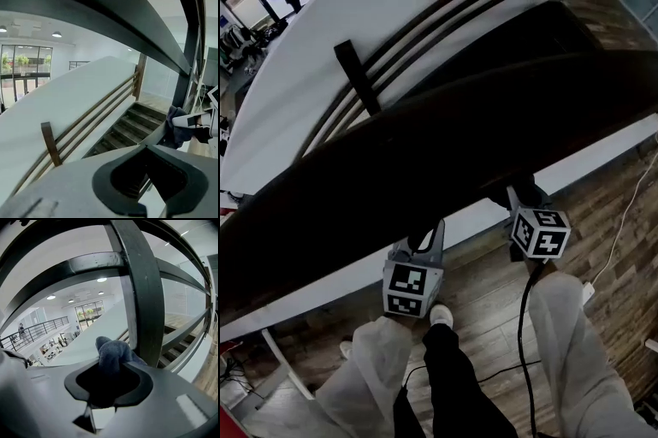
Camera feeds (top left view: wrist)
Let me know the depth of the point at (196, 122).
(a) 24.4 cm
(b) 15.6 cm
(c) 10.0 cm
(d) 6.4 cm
(b) 15.6 cm
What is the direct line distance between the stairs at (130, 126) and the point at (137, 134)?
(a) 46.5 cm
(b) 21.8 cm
(b) 21.8 cm
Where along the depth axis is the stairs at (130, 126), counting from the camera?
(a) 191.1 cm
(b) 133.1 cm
(a) 191.1 cm
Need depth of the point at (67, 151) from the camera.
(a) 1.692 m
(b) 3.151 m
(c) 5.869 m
(a) 1.692 m
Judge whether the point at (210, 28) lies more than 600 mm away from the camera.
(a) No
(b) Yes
(b) Yes
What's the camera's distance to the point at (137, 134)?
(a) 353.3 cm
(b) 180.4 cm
(b) 180.4 cm
